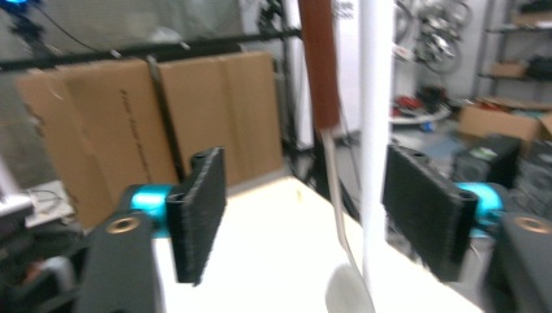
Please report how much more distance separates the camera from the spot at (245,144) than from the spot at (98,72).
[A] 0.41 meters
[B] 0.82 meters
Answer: [B]
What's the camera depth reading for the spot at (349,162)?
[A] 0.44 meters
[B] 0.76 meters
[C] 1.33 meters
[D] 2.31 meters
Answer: [D]
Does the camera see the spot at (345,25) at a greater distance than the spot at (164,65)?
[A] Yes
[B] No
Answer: [A]
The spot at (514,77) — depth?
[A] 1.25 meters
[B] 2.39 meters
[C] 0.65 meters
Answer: [B]
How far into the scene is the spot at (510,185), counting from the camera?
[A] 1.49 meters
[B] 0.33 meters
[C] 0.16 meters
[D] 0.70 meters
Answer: [A]
